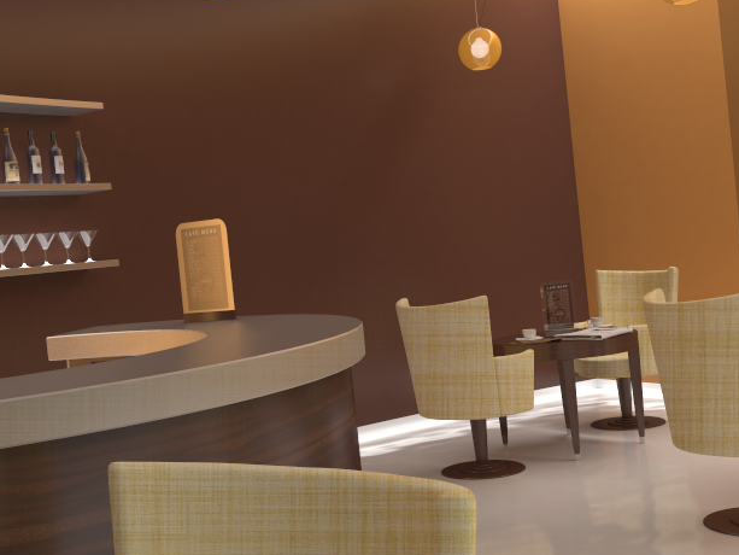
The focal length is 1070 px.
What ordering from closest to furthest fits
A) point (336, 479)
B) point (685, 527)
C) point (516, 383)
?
point (336, 479) < point (685, 527) < point (516, 383)

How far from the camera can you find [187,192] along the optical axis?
6567 mm

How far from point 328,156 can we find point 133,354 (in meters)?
3.46

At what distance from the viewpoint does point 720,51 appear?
24.5 feet

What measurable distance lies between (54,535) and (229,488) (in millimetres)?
674

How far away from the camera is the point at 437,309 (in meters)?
5.85

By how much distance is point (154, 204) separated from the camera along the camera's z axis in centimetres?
636

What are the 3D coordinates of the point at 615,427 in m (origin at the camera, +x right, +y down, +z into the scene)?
(1.59, 0.97, 7.12)

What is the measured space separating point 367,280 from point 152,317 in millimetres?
1816

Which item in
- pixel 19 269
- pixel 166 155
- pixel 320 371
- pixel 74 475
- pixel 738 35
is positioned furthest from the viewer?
pixel 738 35

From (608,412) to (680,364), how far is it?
3325 mm

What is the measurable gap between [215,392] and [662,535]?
282 cm

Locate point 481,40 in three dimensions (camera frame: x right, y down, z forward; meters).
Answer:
(0.76, -1.63, 7.41)

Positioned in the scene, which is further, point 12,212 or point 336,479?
point 12,212

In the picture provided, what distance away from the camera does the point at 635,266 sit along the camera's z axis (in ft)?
27.3

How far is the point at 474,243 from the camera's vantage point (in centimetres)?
818

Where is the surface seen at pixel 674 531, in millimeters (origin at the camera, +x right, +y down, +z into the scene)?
(1293, 1081, 4699)

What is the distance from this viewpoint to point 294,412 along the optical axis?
9.23ft

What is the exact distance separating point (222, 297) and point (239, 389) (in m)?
1.82

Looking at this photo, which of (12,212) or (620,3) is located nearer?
(12,212)

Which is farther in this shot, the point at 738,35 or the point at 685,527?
the point at 738,35

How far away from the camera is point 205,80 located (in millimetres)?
6719

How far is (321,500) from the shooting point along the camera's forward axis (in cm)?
173
